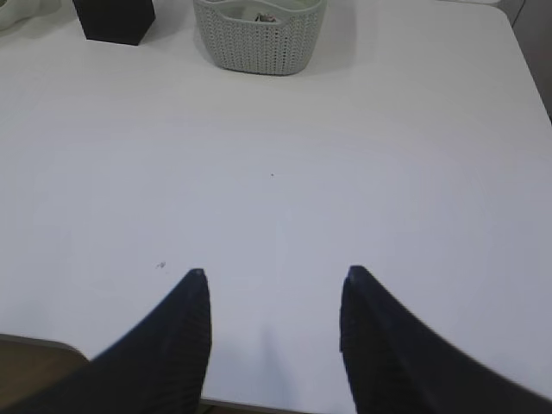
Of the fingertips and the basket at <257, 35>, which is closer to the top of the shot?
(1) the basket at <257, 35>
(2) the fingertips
1
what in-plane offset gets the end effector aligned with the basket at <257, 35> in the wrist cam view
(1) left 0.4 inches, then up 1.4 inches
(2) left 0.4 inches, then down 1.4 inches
1
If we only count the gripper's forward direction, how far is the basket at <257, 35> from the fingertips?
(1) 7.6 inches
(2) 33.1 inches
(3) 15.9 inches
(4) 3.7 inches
3
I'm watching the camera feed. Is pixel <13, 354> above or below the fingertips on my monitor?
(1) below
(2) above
1
